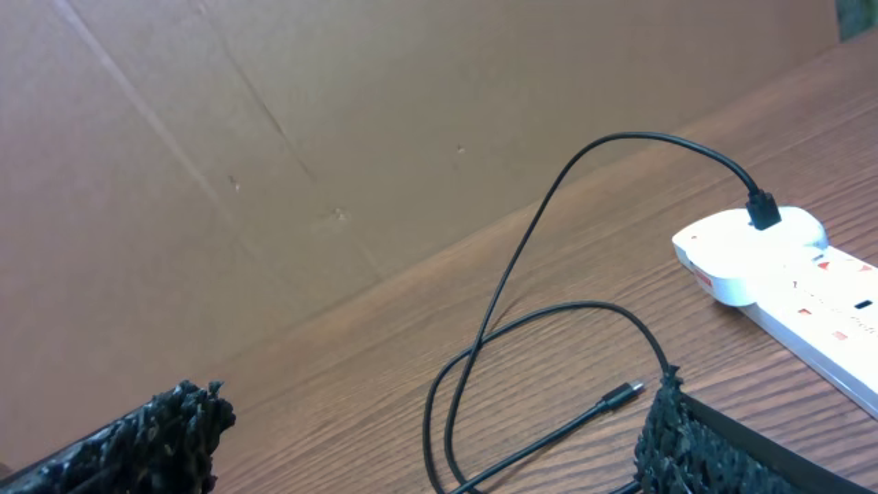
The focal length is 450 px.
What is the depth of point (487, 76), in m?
0.56
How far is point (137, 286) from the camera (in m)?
0.68
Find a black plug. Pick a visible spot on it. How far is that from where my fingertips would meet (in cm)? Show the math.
Where the fingertips would meet: pixel (434, 408), depth: about 9.5 cm
Black plug: pixel (763, 210), depth: about 26.9 cm
Forward = object depth - fingertip depth = 26.9 - 9.5 = 17.4 cm
Right of the fingertips: about 20.0 cm
Down from the fingertips: about -5.6 cm
Total distance = sqrt(forward^2 + right^2 + down^2) = sqrt(17.4^2 + 20.0^2 + (-5.6)^2) = 27.1 cm
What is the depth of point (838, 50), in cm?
53.4
